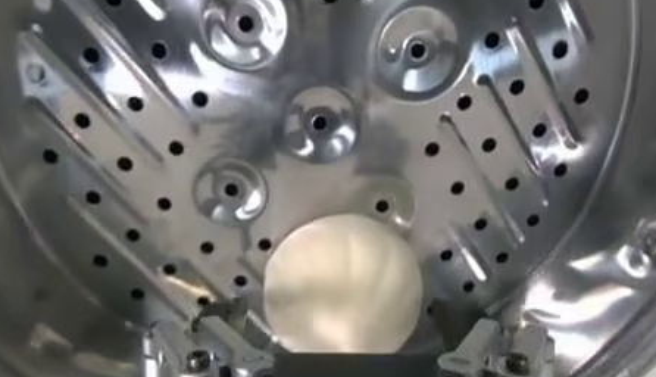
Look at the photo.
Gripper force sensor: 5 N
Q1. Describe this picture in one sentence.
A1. A two-fingered gripper is near a round, pale object on a shiny metal surface dotted with holes and raised or sunken shapes.

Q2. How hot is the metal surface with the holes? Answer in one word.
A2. Unknown

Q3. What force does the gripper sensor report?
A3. The gripper sensor reports a force of 5 N.

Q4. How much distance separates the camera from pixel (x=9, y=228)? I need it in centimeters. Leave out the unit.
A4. 20.7

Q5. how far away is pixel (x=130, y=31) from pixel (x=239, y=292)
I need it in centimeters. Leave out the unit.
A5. 13.2

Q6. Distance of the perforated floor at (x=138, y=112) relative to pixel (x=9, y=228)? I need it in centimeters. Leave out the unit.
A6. 7.7

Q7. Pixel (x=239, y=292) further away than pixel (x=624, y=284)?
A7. yep

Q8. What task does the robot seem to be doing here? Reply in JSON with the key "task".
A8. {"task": "picking up or placing a round pale item in a perforated metal container"}

